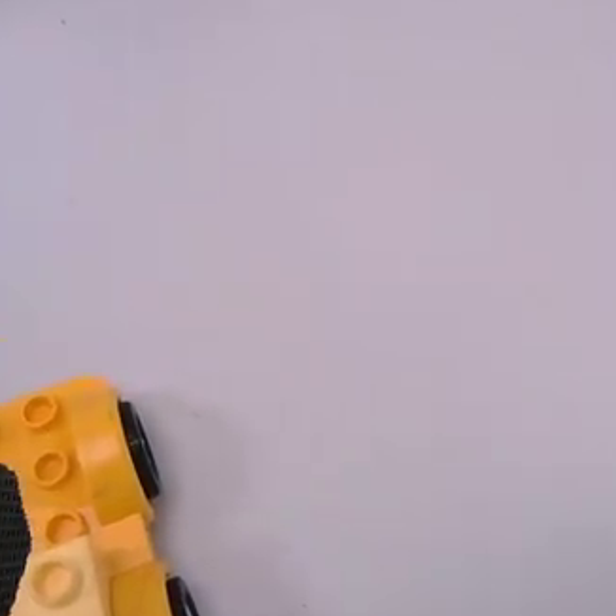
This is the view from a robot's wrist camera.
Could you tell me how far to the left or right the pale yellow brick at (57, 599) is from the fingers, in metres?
0.07 metres to the left
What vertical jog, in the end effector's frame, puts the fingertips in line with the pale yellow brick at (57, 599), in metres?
0.06 metres down
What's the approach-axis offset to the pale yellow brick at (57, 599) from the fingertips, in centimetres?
approximately 3 centimetres
